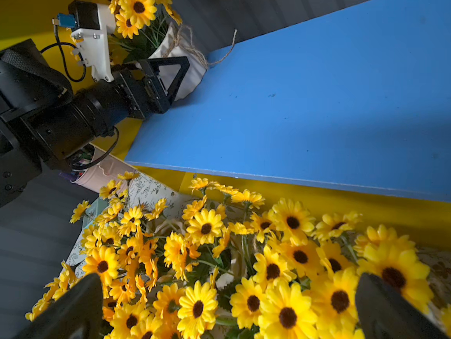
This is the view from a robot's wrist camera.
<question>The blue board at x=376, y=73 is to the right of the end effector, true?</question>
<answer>Yep</answer>
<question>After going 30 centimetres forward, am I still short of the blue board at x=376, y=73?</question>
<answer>Nope</answer>
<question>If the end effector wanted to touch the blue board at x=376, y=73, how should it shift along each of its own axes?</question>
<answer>Right by 12.7 centimetres / up by 3.3 centimetres / forward by 17.5 centimetres</answer>
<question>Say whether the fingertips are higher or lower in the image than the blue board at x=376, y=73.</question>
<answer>Lower</answer>
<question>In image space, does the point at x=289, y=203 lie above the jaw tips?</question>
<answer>Yep</answer>
